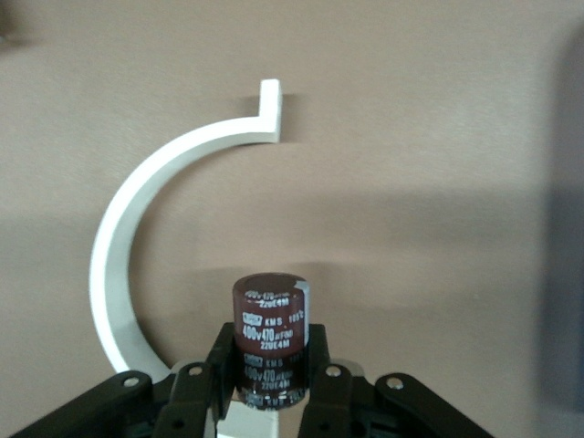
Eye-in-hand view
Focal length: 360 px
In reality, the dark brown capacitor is 2.8 centimetres wide.
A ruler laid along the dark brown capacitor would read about 5.2 centimetres.
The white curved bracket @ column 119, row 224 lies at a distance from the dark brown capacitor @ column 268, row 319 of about 9.3 centimetres.
